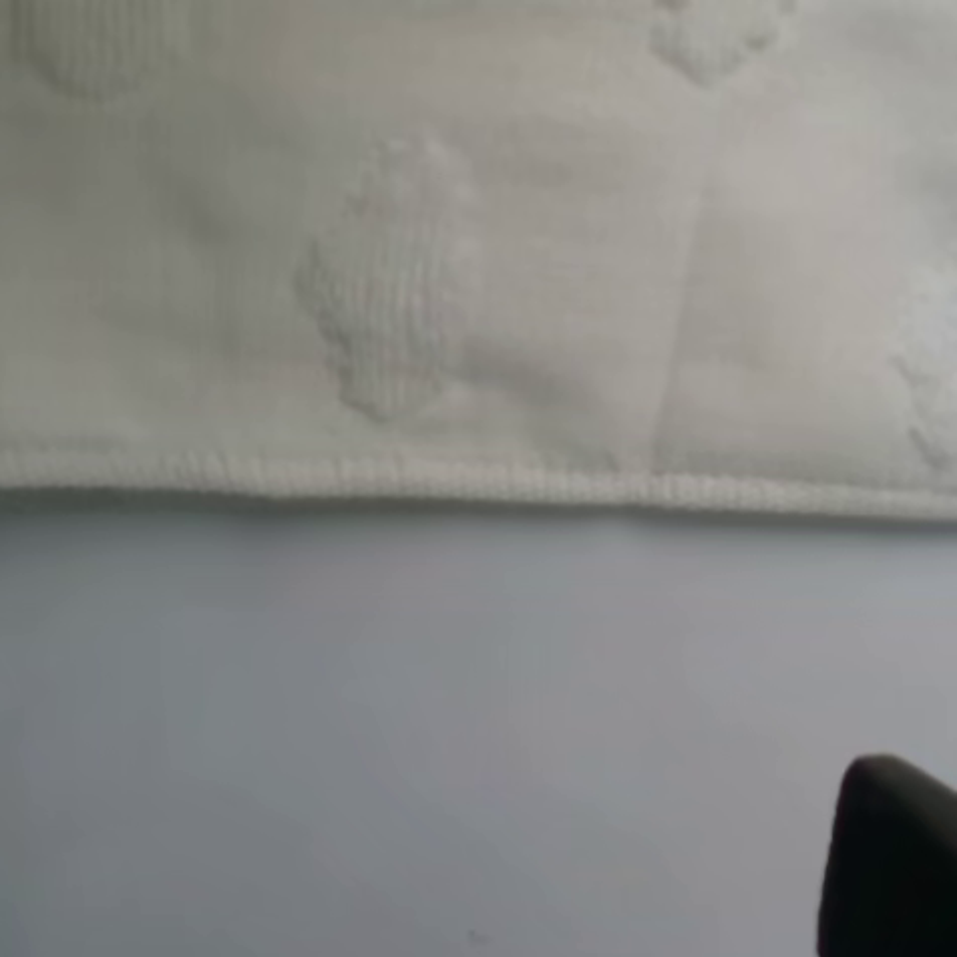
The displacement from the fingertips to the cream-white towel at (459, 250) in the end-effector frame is 0.020 m to the right, 0.037 m up and 0.078 m forward.
